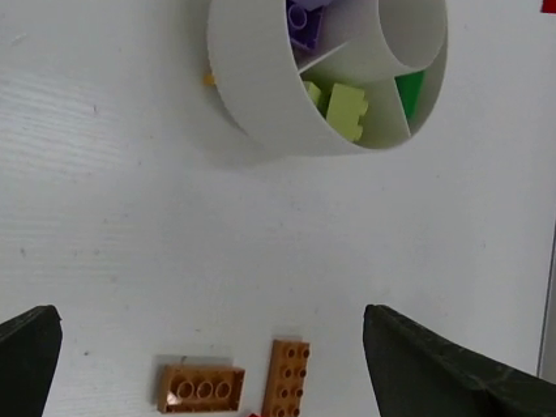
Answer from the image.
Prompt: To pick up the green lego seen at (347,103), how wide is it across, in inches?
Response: 0.8 inches

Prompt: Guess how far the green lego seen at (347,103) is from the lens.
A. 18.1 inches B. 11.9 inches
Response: B

